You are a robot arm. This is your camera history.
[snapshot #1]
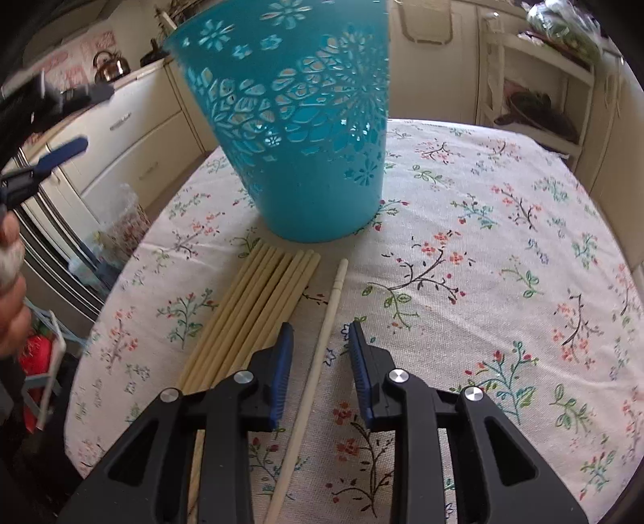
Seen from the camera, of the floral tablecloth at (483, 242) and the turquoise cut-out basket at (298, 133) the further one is the floral tablecloth.
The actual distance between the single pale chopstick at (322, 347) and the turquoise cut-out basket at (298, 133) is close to 108 mm.
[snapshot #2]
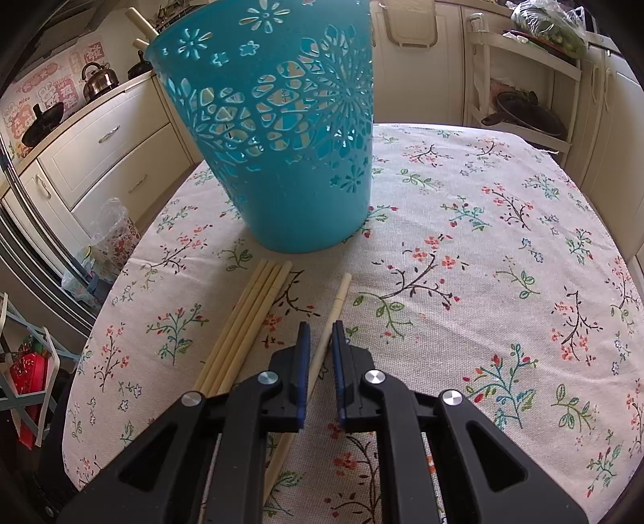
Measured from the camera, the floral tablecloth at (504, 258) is 134 mm away.
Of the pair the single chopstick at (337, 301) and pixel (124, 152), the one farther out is pixel (124, 152).
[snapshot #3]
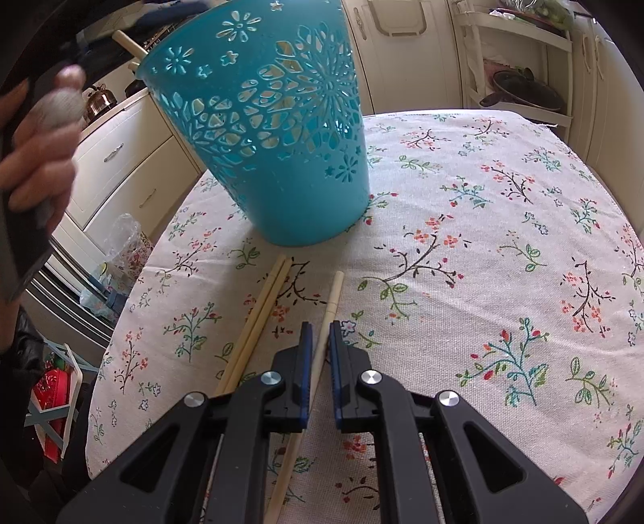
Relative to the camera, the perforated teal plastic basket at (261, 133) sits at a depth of 104 mm.
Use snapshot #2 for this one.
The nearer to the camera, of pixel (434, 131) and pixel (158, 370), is pixel (158, 370).
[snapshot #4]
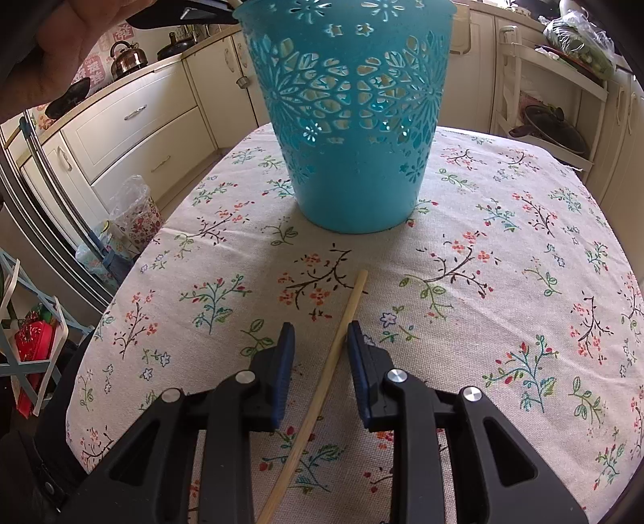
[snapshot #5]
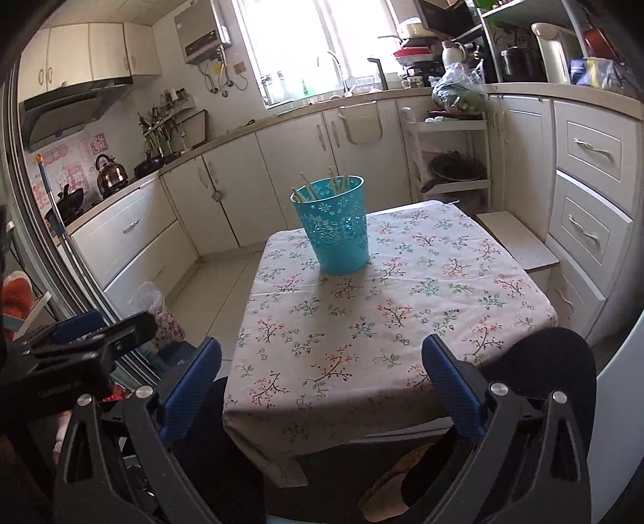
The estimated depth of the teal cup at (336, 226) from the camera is 400 mm.
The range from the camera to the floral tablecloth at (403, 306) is 355 mm.
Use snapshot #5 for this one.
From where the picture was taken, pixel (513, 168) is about 671 mm away.
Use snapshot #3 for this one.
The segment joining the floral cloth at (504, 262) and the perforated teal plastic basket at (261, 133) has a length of 151 mm.
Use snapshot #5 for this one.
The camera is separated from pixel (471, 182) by 897 mm.
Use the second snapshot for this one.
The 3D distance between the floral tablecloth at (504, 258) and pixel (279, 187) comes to 150 mm.
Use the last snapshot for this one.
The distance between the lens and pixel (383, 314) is 356 mm.
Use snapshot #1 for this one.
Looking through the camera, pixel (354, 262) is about 157 mm away.
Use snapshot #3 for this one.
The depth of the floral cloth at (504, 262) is 119 mm.
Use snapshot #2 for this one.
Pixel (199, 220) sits 221 mm from the camera.
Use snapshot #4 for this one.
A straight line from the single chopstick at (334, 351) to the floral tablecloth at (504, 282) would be 116 mm long.
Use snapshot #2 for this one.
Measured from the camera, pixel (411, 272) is 143 mm away.
